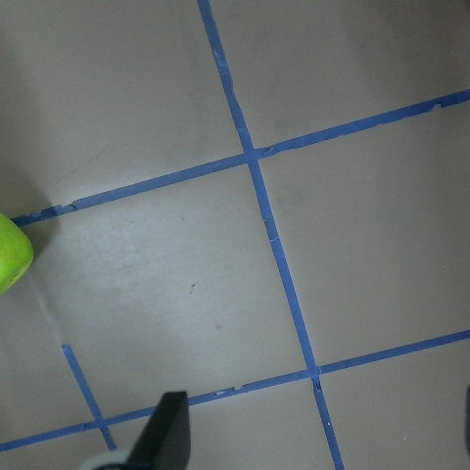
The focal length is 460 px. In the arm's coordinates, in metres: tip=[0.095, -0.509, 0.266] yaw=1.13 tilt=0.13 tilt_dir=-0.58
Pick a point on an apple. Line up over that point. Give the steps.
Apple: pixel (5, 255)
Where the gripper would land: (308, 224)
Gap right in the picture: about -0.264 m
Gap up in the picture: about -0.011 m
Picture right, in the arm's axes = (cos(yaw), sin(yaw)) = (cos(1.13), sin(1.13)) = (0.427, 0.904)
Picture up, in the arm's axes = (-sin(yaw), cos(yaw)) = (-0.904, 0.427)
Move = gap right * picture right + gap up * picture up = -0.264 * (0.427, 0.904) + (-0.011) * (-0.904, 0.427) = (-0.103, -0.243) m
New position = tip + move = (0.095, -0.509) + (-0.103, -0.243) = (-0.008, -0.752) m
Length of the move = sqrt((-0.103)^2 + (-0.243)^2) = 0.264 m
Lined up before moving (within 0.02 m)? 0.264 >= 0.02, so no
